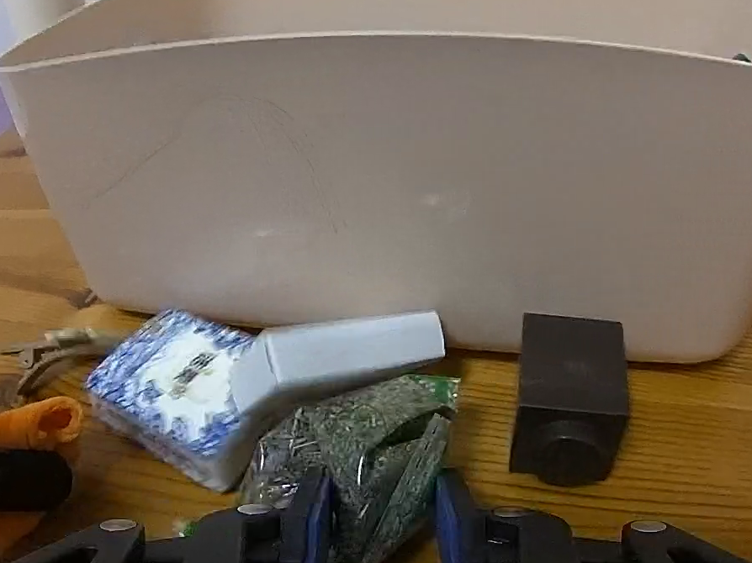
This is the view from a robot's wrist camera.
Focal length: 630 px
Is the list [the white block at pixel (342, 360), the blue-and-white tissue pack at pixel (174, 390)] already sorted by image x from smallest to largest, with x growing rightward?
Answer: no
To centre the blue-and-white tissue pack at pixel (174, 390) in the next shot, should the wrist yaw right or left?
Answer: left
